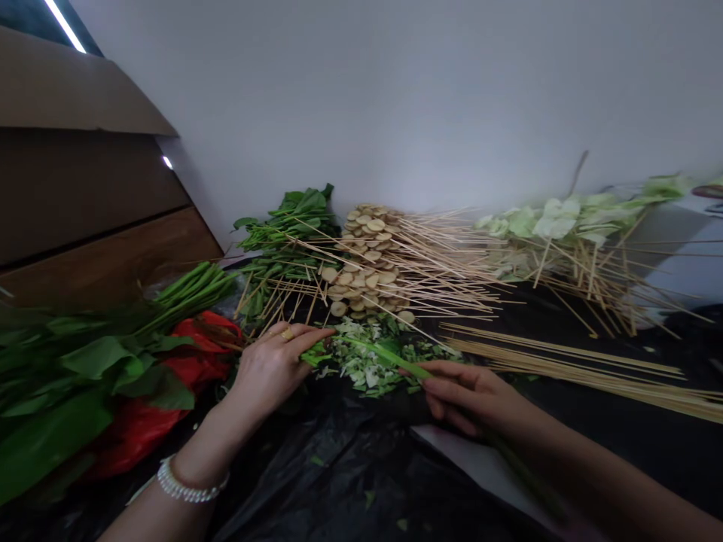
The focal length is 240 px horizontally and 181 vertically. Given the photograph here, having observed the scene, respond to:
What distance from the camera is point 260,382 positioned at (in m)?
0.22

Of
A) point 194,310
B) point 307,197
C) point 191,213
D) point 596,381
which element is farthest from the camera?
point 191,213

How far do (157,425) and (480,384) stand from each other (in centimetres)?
34.8

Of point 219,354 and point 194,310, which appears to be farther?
point 194,310

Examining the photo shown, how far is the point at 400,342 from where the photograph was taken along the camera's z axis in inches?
14.48

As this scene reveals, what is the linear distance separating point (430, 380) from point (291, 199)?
0.50 meters

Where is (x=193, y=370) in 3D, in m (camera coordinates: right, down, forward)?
(-0.223, 0.174, 0.302)

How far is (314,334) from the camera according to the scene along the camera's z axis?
0.27 metres

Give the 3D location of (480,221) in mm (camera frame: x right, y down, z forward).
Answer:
(245, -134, 491)

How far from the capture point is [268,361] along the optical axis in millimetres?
227

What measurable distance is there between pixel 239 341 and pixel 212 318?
86mm

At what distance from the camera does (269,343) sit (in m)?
0.24

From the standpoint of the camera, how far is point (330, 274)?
16.51 inches

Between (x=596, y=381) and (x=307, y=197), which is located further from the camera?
(x=307, y=197)

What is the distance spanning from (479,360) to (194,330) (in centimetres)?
42.9

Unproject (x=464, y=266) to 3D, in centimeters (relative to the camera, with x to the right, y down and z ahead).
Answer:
(17.1, -1.1, 39.6)

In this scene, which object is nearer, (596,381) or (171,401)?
(171,401)

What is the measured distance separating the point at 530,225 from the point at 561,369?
1.033ft

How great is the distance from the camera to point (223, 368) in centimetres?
32.0

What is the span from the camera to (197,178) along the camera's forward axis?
0.55 m

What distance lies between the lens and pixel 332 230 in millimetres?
578

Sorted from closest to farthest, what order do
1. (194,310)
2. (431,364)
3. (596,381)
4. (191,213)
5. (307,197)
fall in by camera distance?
(431,364)
(596,381)
(194,310)
(307,197)
(191,213)

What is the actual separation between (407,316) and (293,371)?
0.24 meters
